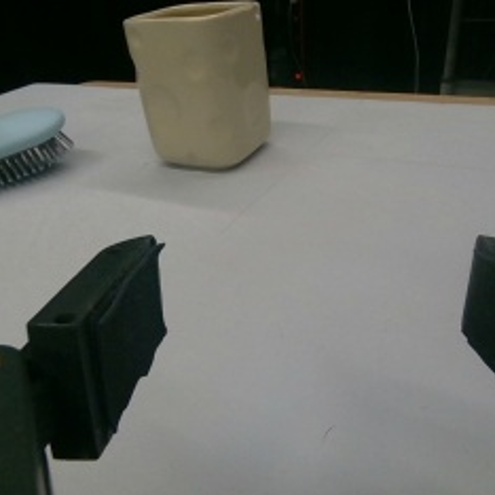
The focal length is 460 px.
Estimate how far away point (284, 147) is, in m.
0.39
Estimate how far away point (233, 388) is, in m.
0.18
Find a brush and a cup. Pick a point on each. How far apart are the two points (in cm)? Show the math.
Brush: pixel (1, 151), depth ~ 34.5 cm
Cup: pixel (193, 41), depth ~ 29.6 cm
Offset in the image plane ~ 16.5 cm
Depth offset = 34.5 - 29.6 = 4.9 cm
Total distance = sqrt(offset in the image plane**2 + depth offset**2) = sqrt(16.5**2 + 4.9**2) = 17.2 cm
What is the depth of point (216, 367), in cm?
18.8
